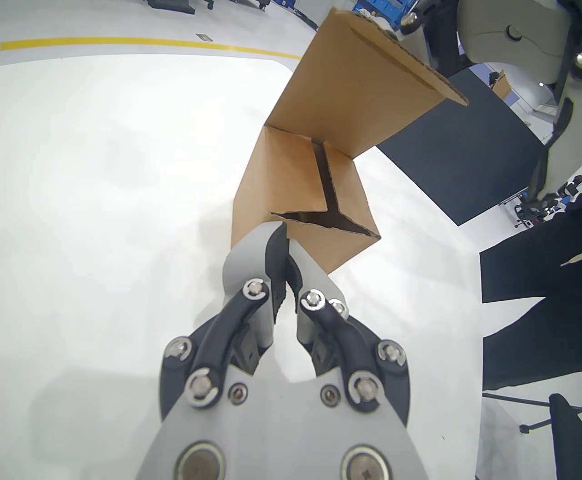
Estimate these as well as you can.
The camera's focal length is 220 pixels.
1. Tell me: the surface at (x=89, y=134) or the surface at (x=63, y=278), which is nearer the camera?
the surface at (x=63, y=278)
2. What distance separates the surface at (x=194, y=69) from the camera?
around 0.305 metres
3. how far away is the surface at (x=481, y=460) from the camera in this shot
around 0.954 metres
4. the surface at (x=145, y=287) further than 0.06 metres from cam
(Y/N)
Y
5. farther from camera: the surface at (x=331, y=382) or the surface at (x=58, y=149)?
the surface at (x=58, y=149)
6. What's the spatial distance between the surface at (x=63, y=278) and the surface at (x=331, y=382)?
around 0.159 metres
